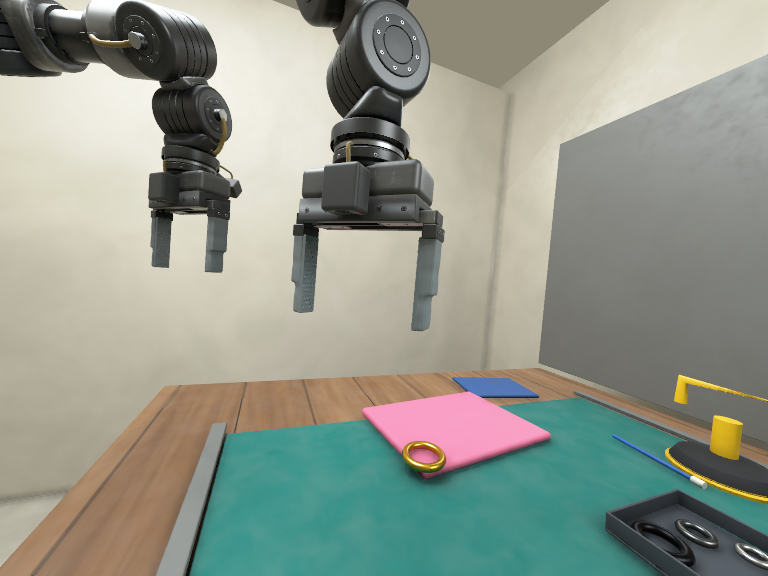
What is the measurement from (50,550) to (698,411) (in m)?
1.122

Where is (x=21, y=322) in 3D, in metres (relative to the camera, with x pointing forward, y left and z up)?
(1.162, 1.435, -0.137)

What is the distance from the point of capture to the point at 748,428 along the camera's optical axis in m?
0.615

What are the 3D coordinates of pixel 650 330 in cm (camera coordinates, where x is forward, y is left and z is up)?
(78.3, -71.1, -11.3)

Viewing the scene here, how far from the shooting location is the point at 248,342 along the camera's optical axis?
1.464 m

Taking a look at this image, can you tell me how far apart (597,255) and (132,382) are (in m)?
1.901

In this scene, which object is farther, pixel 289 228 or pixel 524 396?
pixel 289 228

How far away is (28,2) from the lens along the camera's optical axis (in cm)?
34.4

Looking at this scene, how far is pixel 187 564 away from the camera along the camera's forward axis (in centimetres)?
24.8

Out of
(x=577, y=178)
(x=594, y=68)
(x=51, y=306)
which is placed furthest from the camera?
(x=594, y=68)

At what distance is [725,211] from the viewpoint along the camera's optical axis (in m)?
0.667

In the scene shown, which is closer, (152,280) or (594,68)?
(152,280)

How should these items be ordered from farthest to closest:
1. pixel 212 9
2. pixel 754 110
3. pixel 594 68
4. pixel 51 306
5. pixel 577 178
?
pixel 594 68, pixel 212 9, pixel 51 306, pixel 577 178, pixel 754 110

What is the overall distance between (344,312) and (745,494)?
4.688 feet

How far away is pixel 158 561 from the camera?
26.3 centimetres

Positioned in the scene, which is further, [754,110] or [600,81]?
[600,81]

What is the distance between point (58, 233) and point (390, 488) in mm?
1626

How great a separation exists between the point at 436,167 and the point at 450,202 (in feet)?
0.741

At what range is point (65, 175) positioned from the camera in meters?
1.183

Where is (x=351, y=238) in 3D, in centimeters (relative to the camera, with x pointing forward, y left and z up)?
(162.0, 17.9, 27.3)

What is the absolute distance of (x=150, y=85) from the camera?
1264 millimetres

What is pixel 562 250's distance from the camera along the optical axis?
3.397 feet

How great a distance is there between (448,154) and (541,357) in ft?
4.301
